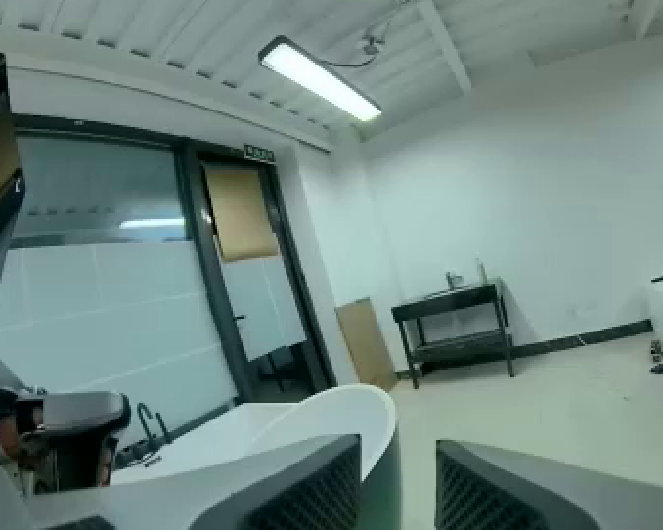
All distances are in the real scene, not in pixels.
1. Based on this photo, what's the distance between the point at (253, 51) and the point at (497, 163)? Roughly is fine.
217 centimeters
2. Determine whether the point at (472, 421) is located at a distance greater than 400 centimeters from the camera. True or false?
false
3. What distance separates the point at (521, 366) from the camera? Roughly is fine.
211 centimeters
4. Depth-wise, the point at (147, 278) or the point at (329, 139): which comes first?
the point at (147, 278)
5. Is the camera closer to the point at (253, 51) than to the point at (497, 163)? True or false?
true
